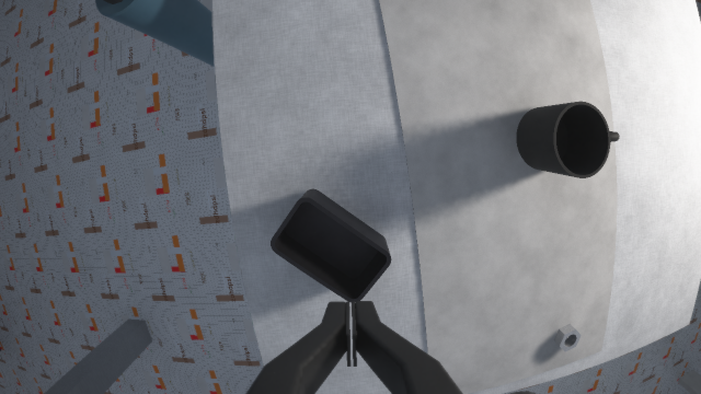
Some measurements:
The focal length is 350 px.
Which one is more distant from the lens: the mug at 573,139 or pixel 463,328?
Looks like pixel 463,328.

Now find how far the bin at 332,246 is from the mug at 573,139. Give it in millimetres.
Looks like 300 millimetres.

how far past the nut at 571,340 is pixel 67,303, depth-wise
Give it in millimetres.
It's 962 millimetres farther away.

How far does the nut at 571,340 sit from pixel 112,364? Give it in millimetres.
Close to 1488 millimetres.

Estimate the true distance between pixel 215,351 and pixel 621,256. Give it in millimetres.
Looks like 1512 millimetres.

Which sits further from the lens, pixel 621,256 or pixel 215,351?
I think pixel 215,351.

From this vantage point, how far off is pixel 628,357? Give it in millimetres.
Estimated at 1360 millimetres.

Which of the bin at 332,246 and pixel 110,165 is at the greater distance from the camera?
pixel 110,165

